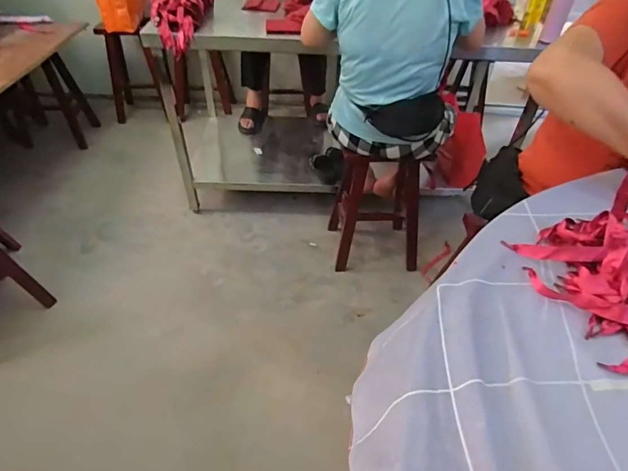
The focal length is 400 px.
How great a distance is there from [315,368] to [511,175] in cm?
88.3

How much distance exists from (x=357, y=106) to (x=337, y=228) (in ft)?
2.256

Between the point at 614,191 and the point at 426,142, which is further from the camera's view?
the point at 426,142

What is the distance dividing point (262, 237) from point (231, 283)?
30.5 centimetres

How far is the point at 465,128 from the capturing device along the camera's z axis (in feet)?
6.223

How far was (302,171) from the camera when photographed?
262.3 cm

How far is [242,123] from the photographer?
2290mm

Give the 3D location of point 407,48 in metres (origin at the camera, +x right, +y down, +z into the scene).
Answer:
(0.263, -0.521, 1.184)

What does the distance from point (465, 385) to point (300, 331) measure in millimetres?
1149

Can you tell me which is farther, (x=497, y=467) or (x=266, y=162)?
(x=266, y=162)

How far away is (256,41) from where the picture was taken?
221.4cm

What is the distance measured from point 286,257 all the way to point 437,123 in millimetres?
834

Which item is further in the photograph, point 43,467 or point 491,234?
point 43,467

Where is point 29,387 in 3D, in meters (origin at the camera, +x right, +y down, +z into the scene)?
(-0.909, 0.489, 1.242)

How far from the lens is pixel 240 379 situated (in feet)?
4.594

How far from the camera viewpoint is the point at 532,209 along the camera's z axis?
672 millimetres

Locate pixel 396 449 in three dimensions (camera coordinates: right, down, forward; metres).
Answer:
(0.082, 0.211, 0.372)

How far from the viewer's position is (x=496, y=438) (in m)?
0.367

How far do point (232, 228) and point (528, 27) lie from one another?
4.923ft

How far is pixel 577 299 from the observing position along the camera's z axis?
0.510 metres

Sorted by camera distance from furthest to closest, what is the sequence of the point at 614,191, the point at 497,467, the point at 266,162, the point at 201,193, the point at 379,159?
the point at 266,162, the point at 201,193, the point at 379,159, the point at 614,191, the point at 497,467

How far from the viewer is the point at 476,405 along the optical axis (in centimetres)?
39.4

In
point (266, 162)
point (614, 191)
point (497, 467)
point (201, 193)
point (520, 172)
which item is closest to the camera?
point (497, 467)
